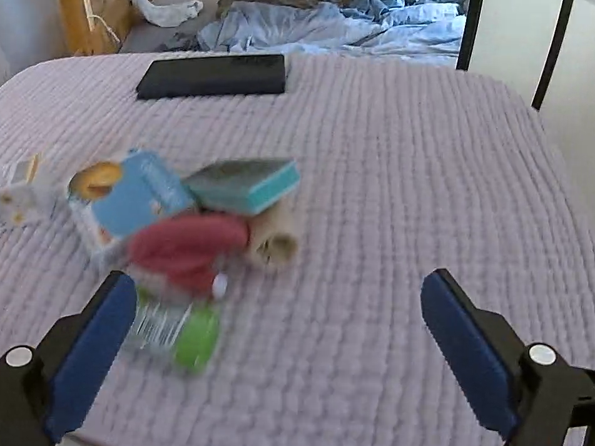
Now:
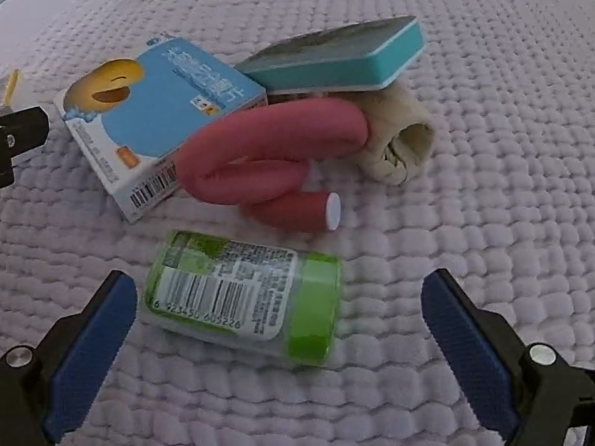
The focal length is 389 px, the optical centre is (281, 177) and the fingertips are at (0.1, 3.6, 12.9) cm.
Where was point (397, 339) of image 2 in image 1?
[247, 368]
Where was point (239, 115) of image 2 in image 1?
[168, 222]
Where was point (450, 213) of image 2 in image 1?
[305, 295]
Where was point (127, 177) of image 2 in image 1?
[103, 249]
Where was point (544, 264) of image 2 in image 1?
[369, 337]
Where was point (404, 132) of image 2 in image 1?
[275, 240]
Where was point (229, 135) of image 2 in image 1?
[160, 234]
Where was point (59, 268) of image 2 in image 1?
[53, 298]
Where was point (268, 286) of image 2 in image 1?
[169, 325]
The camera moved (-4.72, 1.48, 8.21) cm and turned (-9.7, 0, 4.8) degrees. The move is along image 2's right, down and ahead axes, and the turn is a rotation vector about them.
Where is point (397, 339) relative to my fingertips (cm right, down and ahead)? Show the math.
Same point in image 1: (247, 368)
Lens distortion: too large to triangulate
Depth by eye ≈ 11.2 cm
Right of the camera ≈ 3.7 cm
Down from the camera ≈ 5.2 cm
From the fingertips = (right, down, depth) - fingertips = (3.7, 5.2, 11.2) - (0.1, 3.6, 12.9) = (3.6, 1.6, -1.7) cm
Between the fingers? maybe
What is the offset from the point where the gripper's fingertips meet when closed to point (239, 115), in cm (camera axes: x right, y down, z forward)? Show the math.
Same point in image 1: (168, 222)
Lens distortion: too large to triangulate
Depth by eye ≈ 11.6 cm
Right of the camera = (x - centre x) * depth / focal length = (239 - 281) * 11.6 / 389 = -1.3 cm
Down from the camera = (y - centre y) * depth / focal length = (115 - 177) * 11.6 / 389 = -1.8 cm
From the fingertips = (right, down, depth) - fingertips = (-1.3, -1.8, 11.6) - (0.1, 3.6, 12.9) = (-1.4, -5.4, -1.3) cm
Between the fingers? no
